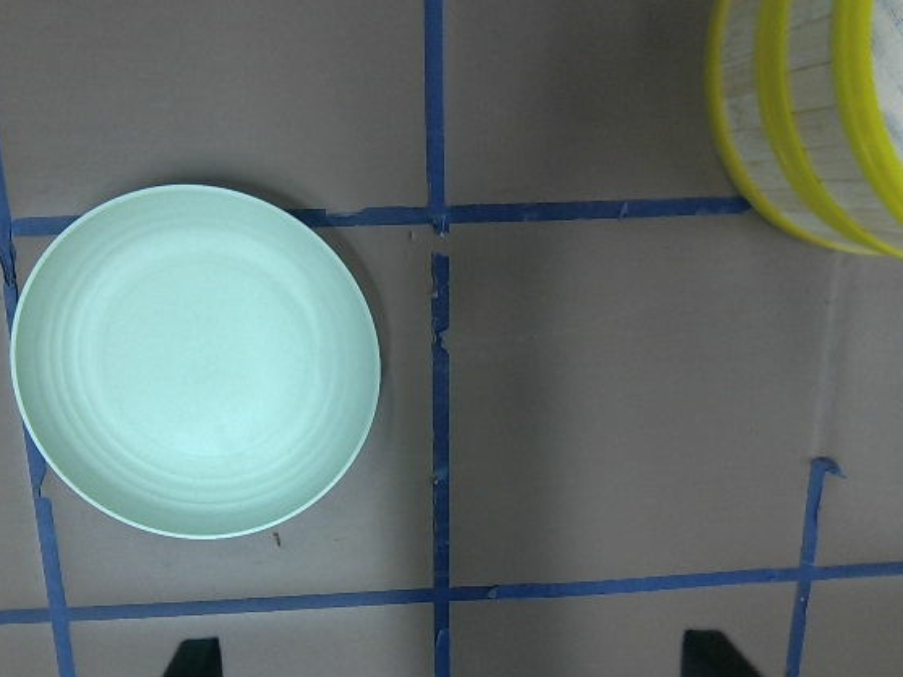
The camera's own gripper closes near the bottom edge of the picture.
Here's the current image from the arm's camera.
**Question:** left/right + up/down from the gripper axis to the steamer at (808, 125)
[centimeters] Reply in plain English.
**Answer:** It's 17.4 centimeters right and 15.4 centimeters up.

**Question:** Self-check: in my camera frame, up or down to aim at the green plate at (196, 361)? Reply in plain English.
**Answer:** Shift up.

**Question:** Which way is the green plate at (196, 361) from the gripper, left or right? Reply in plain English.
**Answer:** Left, no doubt.

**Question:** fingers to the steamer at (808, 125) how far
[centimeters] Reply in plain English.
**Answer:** 30.4 centimeters from the fingertips.

